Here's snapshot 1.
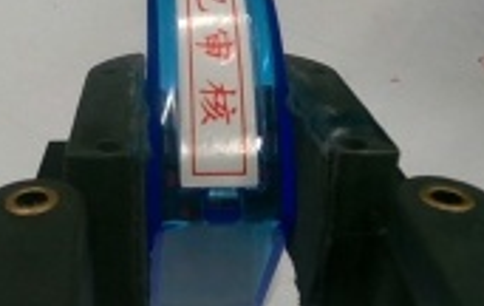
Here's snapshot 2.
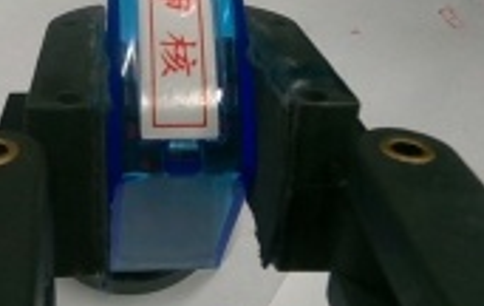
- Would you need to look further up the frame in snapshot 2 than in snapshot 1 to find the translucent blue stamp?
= yes
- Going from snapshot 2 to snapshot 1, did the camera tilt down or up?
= up
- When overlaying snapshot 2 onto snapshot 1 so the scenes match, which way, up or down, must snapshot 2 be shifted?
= down
